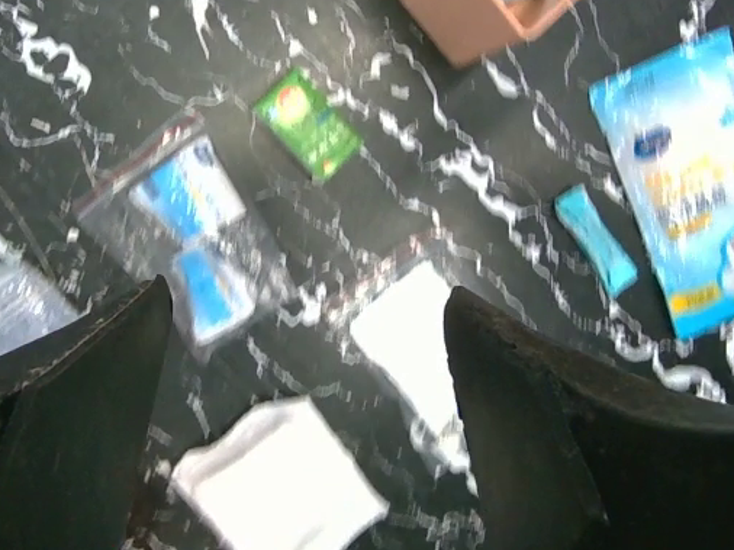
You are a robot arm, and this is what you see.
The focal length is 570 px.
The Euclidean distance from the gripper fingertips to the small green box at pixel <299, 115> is 18.3 centimetres.
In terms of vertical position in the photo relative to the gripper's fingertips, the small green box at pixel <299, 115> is further up.
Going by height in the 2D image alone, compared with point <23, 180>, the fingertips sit lower.
